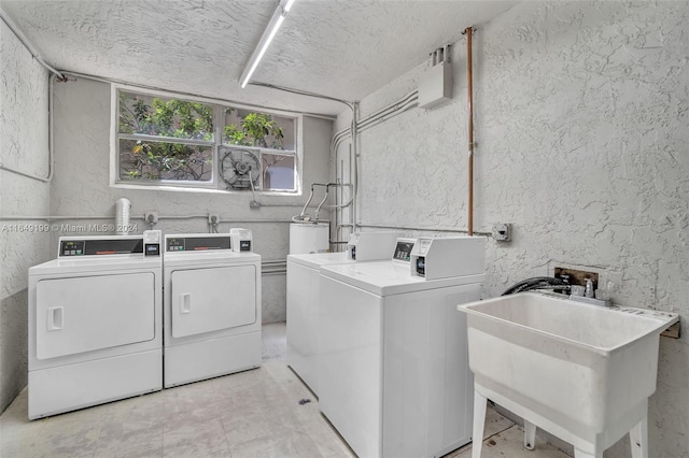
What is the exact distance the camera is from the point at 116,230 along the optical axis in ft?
10.5

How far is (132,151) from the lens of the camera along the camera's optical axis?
3.53m

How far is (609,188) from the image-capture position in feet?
5.44

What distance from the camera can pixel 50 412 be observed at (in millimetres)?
2133

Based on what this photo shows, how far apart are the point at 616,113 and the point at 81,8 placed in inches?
129

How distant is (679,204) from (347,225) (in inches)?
117

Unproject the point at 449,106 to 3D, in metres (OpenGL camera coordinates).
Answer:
(0.83, 0.97, -2.56)

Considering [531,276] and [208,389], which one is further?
[208,389]

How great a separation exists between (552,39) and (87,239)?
11.7 feet

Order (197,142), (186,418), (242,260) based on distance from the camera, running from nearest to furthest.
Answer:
(186,418)
(242,260)
(197,142)

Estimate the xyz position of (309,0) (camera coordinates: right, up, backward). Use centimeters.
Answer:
(-22, 145, -205)

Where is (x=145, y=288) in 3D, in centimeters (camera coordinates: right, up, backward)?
(-149, -45, -242)

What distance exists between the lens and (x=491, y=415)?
2182mm

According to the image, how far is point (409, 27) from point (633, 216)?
1.84m

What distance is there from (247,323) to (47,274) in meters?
1.39

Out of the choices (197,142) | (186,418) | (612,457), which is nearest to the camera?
(612,457)

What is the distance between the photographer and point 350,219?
3.99 metres

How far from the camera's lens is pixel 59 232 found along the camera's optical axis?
306cm

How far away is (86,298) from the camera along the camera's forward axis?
2215 mm

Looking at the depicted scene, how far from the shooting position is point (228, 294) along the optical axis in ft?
8.89

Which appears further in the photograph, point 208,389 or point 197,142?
point 197,142

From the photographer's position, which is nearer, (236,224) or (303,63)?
(303,63)

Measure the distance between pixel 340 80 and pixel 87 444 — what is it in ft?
11.1
